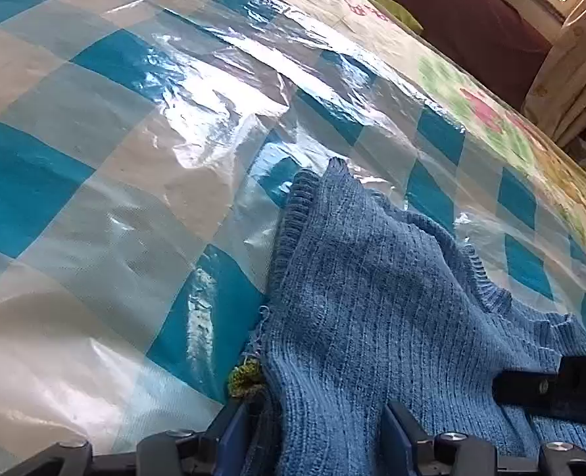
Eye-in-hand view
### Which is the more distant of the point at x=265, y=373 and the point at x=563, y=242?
point at x=563, y=242

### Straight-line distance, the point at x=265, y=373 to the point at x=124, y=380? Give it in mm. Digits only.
45

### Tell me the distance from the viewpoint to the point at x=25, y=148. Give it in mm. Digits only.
174

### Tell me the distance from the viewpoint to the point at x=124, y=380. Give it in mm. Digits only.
137

